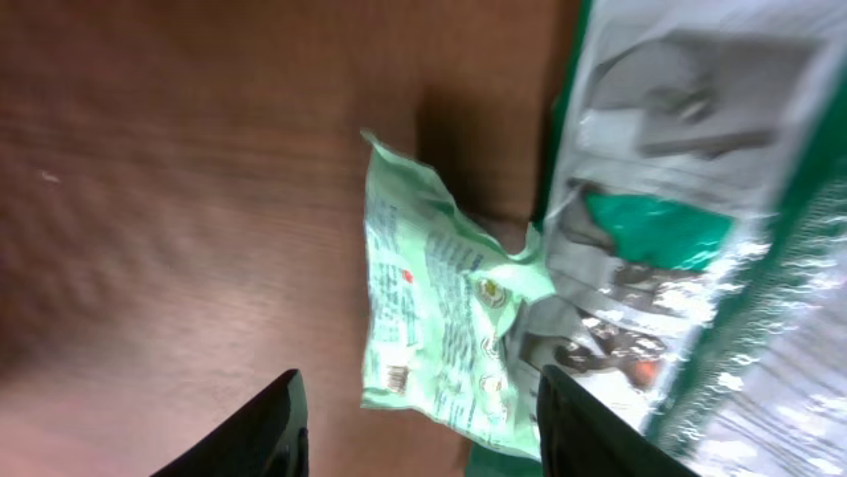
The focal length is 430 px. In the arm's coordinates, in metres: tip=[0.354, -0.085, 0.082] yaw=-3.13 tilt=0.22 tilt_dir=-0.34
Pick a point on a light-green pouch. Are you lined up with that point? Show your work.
Light-green pouch: pixel (451, 285)
Going straight down, the gripper lands at: (457, 283)
Offset right in the image ≈ -0.002 m
Offset up in the image ≈ -0.002 m
Image right, in the arm's axes = (cos(yaw), sin(yaw)) = (cos(-3.13), sin(-3.13)) = (-1.000, -0.012)
Image up, in the arm's axes = (-sin(yaw), cos(yaw)) = (0.012, -1.000)
Move = offset right × image right + offset up × image up = -0.002 × (-1.000, -0.012) + (-0.002) × (0.012, -1.000) = (0.002, 0.002) m
Target = tip + move = (0.354, -0.085) + (0.002, 0.002) = (0.356, -0.083) m
Length of the move = √(0.002² + 0.002²) = 0.003 m
Lined up (within 0.02 m)? 0.003 < 0.02, so yes
